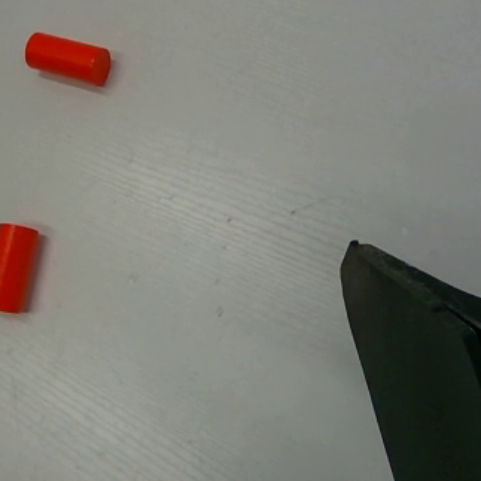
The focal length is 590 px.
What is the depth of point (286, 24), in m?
0.353
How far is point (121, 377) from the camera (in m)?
0.322
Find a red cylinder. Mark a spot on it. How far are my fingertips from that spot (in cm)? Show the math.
Where the fingertips would meet: pixel (163, 255), depth ~ 14.9 cm
Red cylinder: pixel (54, 55), depth ~ 36.1 cm
Ahead = object depth - fingertip depth = 36.1 - 14.9 = 21.2 cm
Right of the fingertips ~ -6.7 cm
Down from the fingertips ~ -9.3 cm
Total distance = sqrt(ahead**2 + right**2 + down**2) = sqrt(21.2**2 + (-6.7)**2 + (-9.3)**2) = 24.1 cm
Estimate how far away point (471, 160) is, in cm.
30.6
